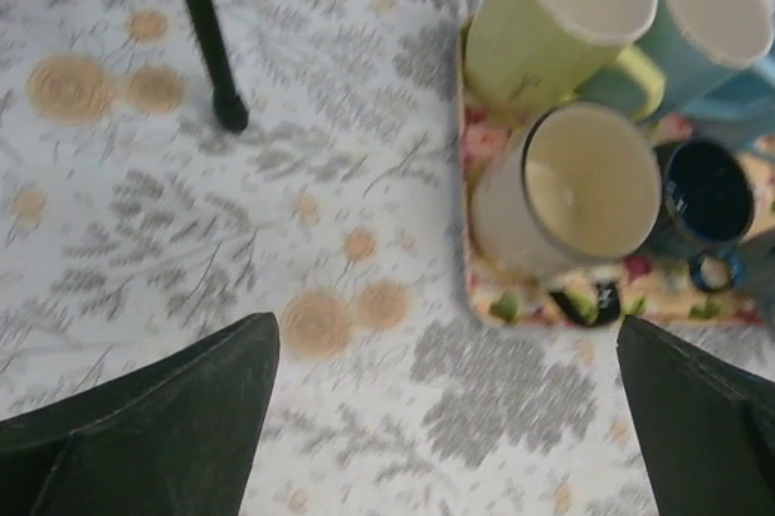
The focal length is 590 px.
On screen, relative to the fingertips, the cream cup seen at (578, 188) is higher.
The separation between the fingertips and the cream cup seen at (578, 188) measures 261 millimeters.
